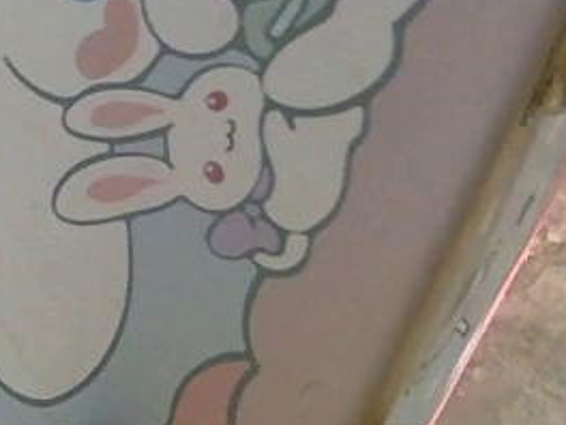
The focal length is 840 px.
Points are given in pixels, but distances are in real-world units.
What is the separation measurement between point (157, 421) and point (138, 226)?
0.020 metres

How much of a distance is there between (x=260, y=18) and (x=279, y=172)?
0.55 inches

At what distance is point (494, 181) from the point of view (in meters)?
0.072

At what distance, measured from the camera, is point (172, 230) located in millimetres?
82

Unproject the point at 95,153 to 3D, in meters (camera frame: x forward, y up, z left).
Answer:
(0.086, 0.006, 0.019)

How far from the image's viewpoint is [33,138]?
9.0cm

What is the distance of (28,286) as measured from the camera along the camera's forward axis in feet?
0.305

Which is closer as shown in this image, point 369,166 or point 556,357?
point 369,166

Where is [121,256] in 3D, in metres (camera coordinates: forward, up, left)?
(0.086, -0.004, 0.017)

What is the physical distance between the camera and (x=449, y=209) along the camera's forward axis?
0.233 feet

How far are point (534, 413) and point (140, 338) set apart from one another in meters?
0.083

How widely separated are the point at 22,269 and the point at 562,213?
8.6 cm

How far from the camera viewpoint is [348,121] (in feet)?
0.237

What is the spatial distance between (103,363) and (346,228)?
0.032 meters

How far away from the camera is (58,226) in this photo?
0.090 m

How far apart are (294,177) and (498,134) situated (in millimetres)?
18

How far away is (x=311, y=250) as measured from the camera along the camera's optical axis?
0.076 metres

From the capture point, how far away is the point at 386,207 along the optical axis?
72 mm

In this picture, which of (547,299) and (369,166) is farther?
(547,299)

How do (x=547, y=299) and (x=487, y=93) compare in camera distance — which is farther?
(x=547, y=299)

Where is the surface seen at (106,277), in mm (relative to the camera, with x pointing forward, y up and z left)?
(87, -7, 19)
